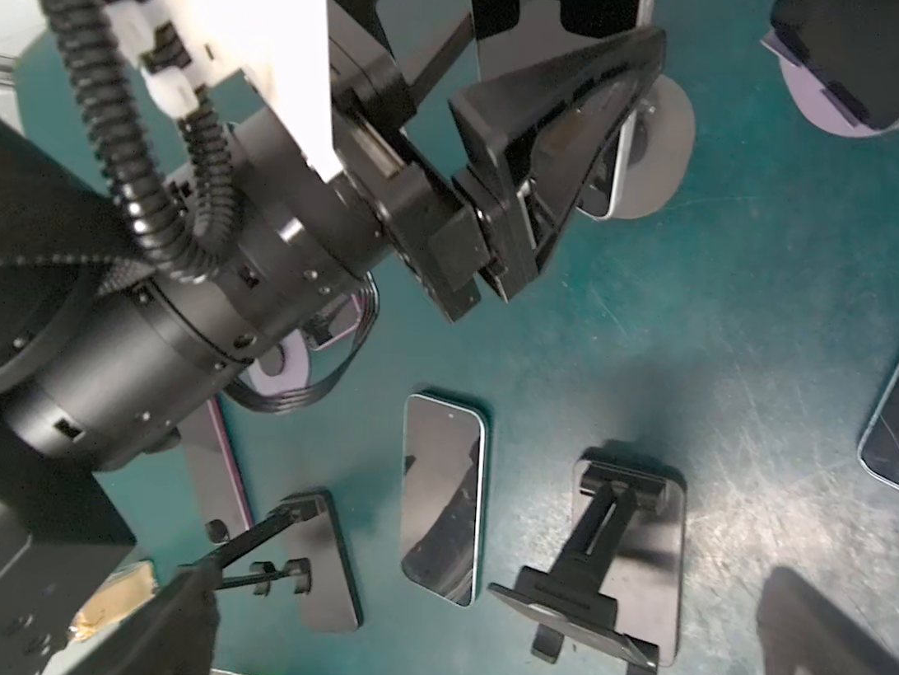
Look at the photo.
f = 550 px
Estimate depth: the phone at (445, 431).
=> 16.7 in.
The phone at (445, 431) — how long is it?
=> 5.8 in.
